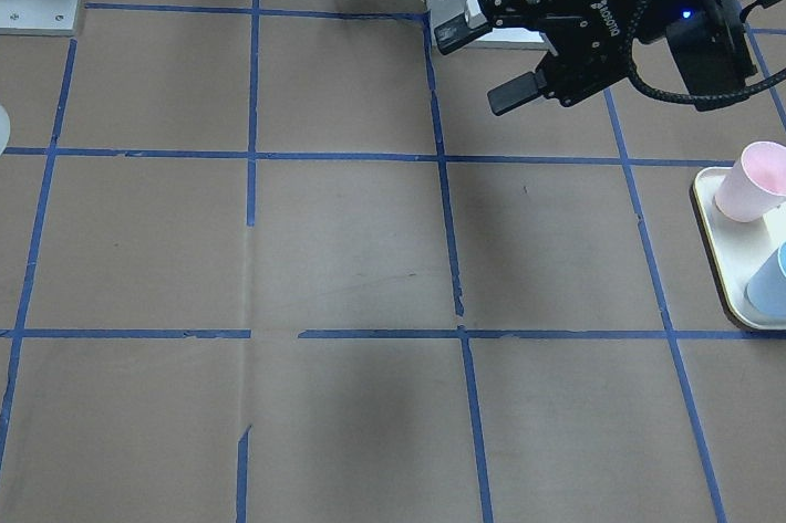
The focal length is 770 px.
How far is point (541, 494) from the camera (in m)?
0.78
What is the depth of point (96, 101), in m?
1.00
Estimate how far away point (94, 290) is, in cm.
86.9
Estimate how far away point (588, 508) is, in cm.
77.6
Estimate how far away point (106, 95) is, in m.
1.00
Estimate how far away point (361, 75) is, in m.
1.04
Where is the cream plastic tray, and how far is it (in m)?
(772, 271), 0.851 m
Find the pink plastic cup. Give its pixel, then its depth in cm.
(766, 175), 93.8 cm
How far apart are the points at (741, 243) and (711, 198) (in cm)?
6.5
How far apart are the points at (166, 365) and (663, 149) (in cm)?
68.2
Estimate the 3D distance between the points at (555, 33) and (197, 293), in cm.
50.2
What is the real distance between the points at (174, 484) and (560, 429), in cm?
40.5
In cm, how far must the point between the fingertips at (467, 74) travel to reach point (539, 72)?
6.1
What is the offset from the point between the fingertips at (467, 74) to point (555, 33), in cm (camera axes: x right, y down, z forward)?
5.1, -2.0, -4.3
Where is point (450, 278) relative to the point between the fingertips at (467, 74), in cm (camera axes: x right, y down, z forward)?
4.7, 17.5, 33.2
